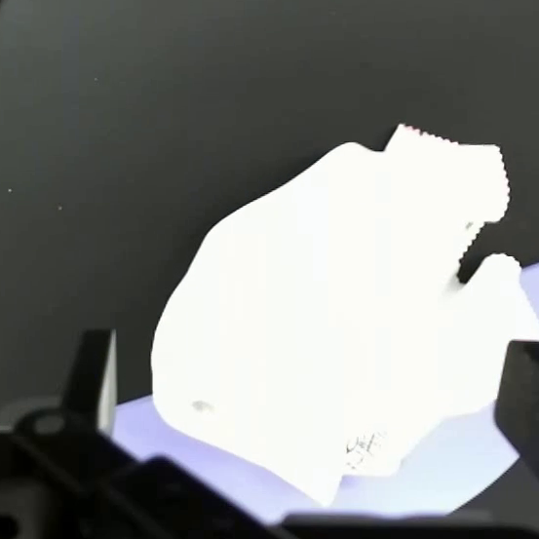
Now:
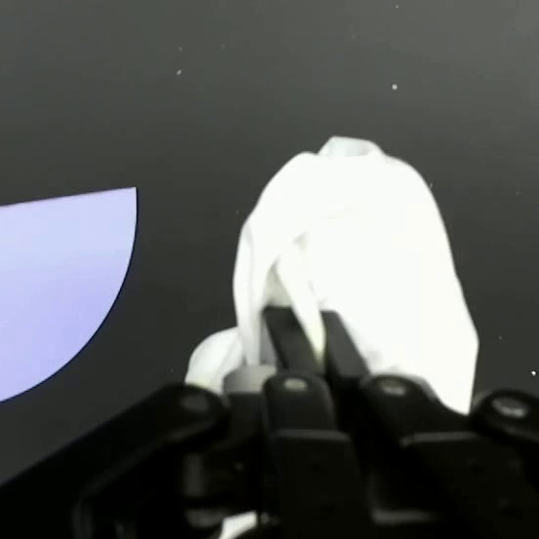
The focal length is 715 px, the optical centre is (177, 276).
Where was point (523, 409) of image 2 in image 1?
on the gripper
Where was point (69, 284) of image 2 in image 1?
hidden
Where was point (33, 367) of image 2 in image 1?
[464, 481]
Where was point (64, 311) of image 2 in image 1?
hidden
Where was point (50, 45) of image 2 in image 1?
[454, 87]
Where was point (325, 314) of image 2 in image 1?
moved
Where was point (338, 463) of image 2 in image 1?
on the gripper
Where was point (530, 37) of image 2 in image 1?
out of view
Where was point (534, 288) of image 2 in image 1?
out of view
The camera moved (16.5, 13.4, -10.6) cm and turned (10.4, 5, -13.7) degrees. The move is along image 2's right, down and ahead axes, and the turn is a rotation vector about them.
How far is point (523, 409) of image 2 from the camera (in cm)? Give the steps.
In image 1: it moves with the camera, so can't triangulate
Estimated depth ~ 12.0 cm
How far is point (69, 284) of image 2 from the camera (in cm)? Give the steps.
In image 1: hidden, so can't triangulate
Estimated depth ~ 43.2 cm
